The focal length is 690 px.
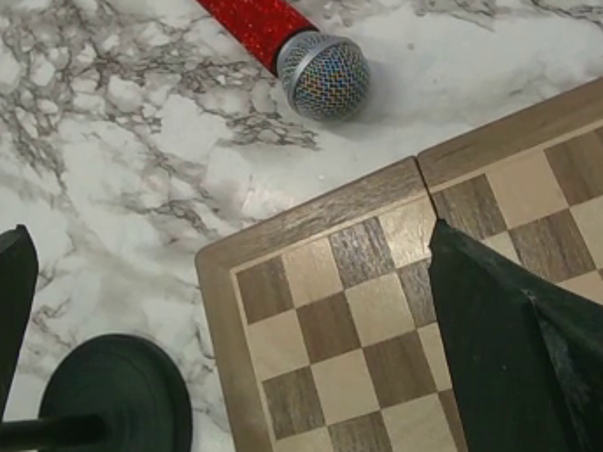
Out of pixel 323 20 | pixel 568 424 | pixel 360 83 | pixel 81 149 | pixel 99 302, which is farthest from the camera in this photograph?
pixel 81 149

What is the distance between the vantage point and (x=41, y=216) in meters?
0.501

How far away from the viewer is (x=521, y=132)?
13.53 inches

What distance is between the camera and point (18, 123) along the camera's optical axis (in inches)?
20.95

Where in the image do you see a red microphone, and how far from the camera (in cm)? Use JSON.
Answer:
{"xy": [246, 9], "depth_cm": 41.1}

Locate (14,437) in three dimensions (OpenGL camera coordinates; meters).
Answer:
(-0.143, -0.105, -0.347)

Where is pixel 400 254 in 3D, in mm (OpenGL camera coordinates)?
(50, -14, -358)

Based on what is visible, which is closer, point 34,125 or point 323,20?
point 323,20

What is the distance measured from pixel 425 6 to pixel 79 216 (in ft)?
0.905

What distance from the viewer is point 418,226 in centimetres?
35.7

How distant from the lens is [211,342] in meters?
0.422

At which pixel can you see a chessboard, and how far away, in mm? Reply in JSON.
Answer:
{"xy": [553, 247], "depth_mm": 328}

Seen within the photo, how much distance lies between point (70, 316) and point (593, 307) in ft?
1.395

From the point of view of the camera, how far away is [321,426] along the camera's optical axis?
1.180 ft

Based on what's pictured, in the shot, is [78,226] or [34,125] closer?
[78,226]

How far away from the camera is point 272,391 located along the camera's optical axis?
374mm

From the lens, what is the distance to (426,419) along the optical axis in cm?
33.8

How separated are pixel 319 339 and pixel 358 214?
0.068 metres

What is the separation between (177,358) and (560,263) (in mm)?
230
